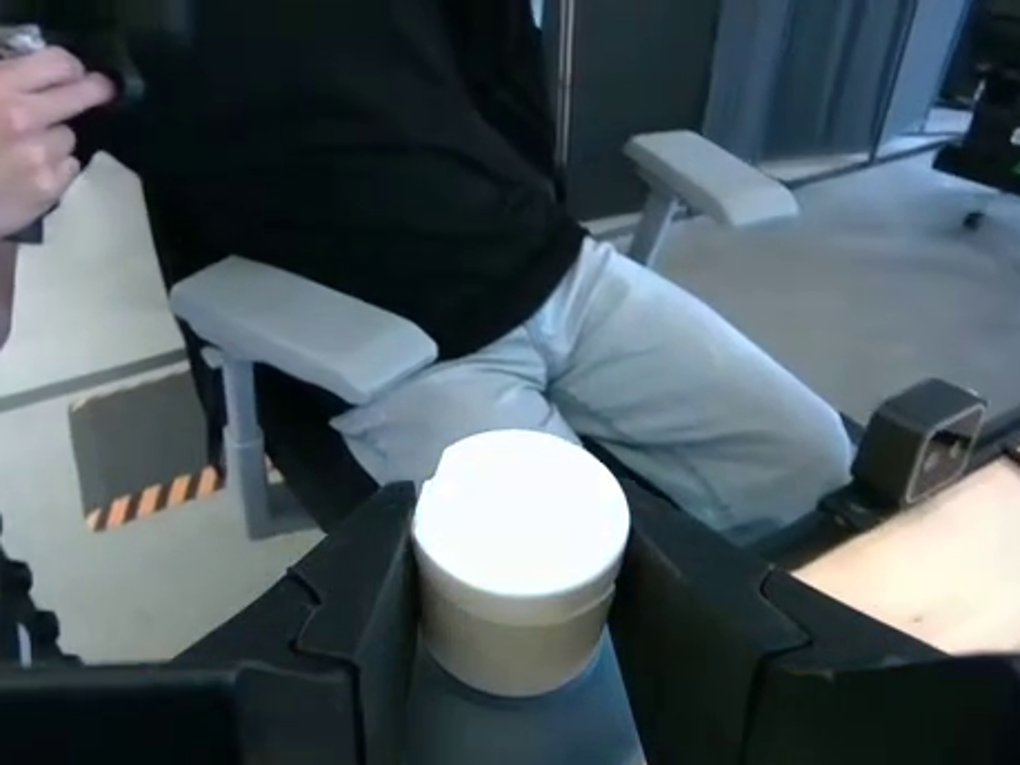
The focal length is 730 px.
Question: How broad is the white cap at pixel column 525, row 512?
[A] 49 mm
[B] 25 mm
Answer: [B] 25 mm

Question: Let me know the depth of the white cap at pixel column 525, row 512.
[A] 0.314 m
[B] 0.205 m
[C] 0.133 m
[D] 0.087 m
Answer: [D] 0.087 m

